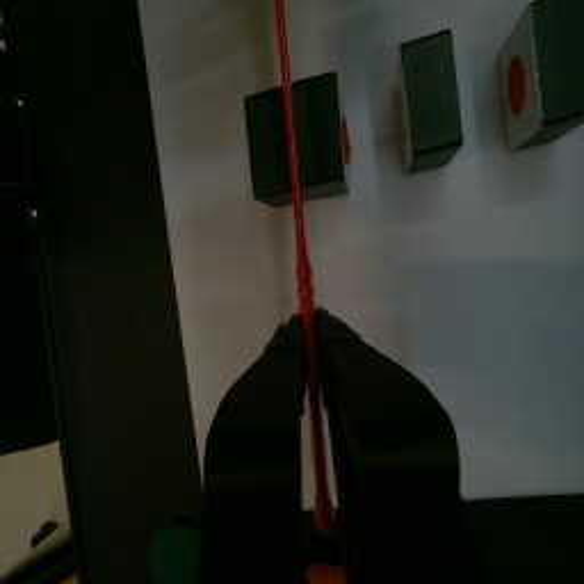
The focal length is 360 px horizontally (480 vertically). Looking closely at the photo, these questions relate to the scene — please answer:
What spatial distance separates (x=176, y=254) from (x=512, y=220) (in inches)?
7.91

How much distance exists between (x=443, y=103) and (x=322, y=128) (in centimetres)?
5.4

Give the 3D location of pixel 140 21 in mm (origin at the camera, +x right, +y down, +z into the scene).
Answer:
(-104, -137, 239)

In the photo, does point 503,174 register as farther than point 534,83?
Yes

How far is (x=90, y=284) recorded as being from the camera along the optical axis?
0.259m

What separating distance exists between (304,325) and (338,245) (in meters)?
0.095

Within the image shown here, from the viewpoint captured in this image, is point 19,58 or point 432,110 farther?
point 19,58

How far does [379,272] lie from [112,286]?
18.5 cm

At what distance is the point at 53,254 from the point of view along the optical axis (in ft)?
0.876

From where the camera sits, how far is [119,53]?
245mm

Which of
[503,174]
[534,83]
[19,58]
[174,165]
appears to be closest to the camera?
[534,83]

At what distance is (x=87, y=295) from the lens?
0.260m

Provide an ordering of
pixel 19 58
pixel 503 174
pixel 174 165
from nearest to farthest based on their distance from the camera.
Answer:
1. pixel 503 174
2. pixel 174 165
3. pixel 19 58

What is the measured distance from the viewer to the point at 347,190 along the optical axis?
19.9 cm

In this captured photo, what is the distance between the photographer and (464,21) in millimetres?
189

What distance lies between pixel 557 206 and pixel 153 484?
0.280m

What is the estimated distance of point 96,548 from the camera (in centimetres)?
26.7

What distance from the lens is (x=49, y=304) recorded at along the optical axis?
0.887ft

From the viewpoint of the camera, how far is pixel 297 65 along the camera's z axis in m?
0.213

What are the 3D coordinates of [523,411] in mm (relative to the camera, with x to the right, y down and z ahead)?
(123, 48, 189)

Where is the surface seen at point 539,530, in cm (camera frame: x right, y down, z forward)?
(13.1, 9.5, 18.9)

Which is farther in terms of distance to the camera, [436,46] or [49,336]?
[49,336]

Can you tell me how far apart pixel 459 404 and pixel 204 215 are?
0.176 metres
